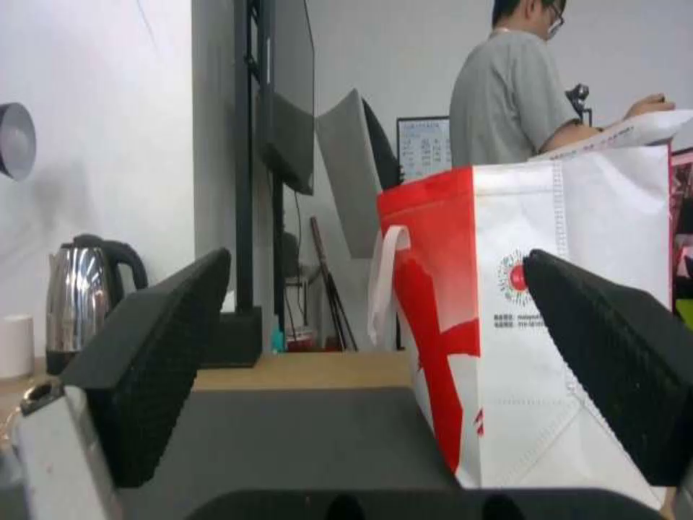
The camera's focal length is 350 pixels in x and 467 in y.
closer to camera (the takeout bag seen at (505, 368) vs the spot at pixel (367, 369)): The takeout bag seen at (505, 368).
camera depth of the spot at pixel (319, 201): 3.060 metres.
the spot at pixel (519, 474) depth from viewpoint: 0.367 metres.
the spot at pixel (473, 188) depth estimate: 0.379 metres.
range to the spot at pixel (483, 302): 0.373 metres.
